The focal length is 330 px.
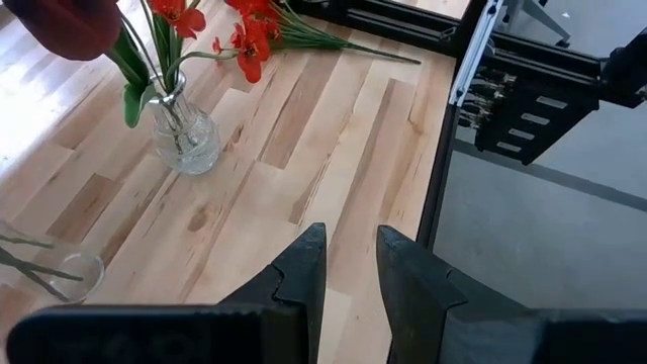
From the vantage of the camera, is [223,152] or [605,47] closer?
[223,152]

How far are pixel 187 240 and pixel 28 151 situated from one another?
25.0cm

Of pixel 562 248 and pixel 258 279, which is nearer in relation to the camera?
pixel 258 279

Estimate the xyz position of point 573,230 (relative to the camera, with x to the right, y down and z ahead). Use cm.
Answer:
(106.5, 19.5, 139.1)

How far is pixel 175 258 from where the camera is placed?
36.6 centimetres

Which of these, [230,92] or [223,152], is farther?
[230,92]

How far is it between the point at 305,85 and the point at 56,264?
0.384 m

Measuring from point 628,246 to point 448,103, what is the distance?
1.441m

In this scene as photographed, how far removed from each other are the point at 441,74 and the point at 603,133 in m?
1.665

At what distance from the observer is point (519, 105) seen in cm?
57.4

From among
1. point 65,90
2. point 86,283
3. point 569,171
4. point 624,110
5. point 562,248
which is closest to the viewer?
point 86,283

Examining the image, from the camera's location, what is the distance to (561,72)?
51.8cm

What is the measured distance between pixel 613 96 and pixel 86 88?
2.645ft

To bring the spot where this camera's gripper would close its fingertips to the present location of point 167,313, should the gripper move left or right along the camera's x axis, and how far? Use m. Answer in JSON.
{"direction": "left", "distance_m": 0.027}

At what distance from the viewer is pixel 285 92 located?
490mm

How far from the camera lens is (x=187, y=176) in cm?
41.6

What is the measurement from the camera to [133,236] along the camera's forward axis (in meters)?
0.374

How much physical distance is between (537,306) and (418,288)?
1.465m

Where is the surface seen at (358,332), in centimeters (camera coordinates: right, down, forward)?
(3.4, 15.4, 34.2)

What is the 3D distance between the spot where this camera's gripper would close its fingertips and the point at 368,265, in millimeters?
278

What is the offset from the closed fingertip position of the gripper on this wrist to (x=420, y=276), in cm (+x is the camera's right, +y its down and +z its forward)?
(1.0, 0.1, -3.9)

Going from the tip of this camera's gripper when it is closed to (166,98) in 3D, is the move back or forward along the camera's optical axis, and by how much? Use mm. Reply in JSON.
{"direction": "forward", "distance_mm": 199}

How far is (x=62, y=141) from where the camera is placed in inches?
16.82

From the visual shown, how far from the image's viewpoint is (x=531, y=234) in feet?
4.501

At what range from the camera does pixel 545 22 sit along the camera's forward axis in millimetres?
1879

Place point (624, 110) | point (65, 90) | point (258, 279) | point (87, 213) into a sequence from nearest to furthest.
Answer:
point (258, 279) → point (87, 213) → point (65, 90) → point (624, 110)

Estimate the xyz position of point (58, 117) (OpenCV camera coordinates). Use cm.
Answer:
(-36.7, -9.2, 44.4)
